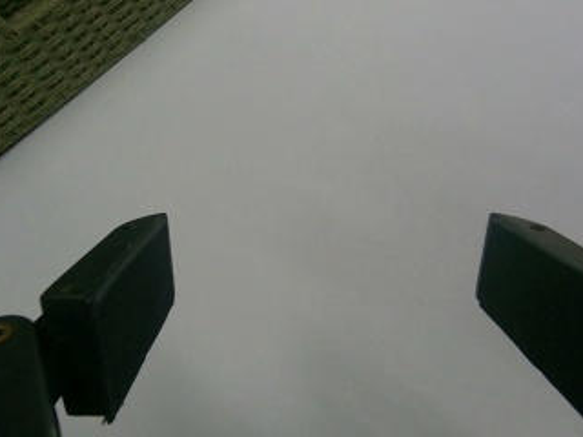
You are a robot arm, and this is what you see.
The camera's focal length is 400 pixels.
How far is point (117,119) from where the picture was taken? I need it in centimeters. 34.7
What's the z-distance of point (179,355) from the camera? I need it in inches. 8.6
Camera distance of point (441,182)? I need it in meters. 0.232
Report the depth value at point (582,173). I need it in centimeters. 21.2
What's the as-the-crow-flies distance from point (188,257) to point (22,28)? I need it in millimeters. 261
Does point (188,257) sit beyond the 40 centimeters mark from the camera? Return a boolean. false
